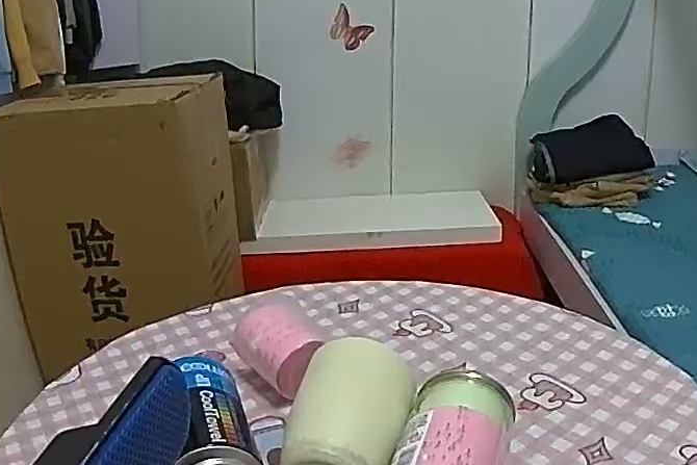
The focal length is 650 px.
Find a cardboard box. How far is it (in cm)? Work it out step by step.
Position in the image: (253, 153)
Edge pixels: (254, 132), (254, 238)
Size in the image = 238 - 132 = 106 px
Real size: about 27.5 cm
Depth = focal length * real size / size in the image = 650 * 27.5 / 106 = 168.6 cm
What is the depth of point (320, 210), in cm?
178.2
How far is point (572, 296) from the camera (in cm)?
142.8
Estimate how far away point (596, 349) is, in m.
0.547
